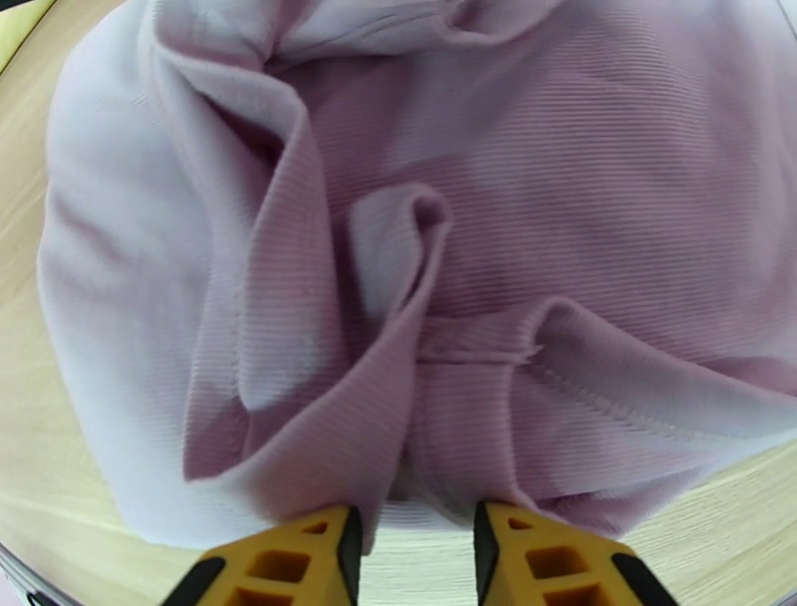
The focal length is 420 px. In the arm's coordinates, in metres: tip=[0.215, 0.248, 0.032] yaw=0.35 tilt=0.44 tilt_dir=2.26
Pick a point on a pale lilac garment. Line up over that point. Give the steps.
Pale lilac garment: pixel (443, 255)
Going straight down, the gripper lands at: (428, 505)
Offset right in the image ≈ 0.002 m
Offset up in the image ≈ 0.062 m
Image right, in the arm's axes = (cos(yaw), sin(yaw)) = (cos(0.35), sin(0.35)) = (0.939, 0.343)
Image up, in the arm's axes = (-sin(yaw), cos(yaw)) = (-0.343, 0.939)
Move = offset right × image right + offset up × image up = 0.002 × (0.939, 0.343) + 0.062 × (-0.343, 0.939) = (-0.019, 0.059) m
Target = tip + move = (0.215, 0.248) + (-0.019, 0.059) = (0.196, 0.307) m
Distance to move = √((-0.019)² + 0.059²) = 0.062 m
Lined up before moving (within 0.02 m)? 0.062 ≥ 0.02, so no
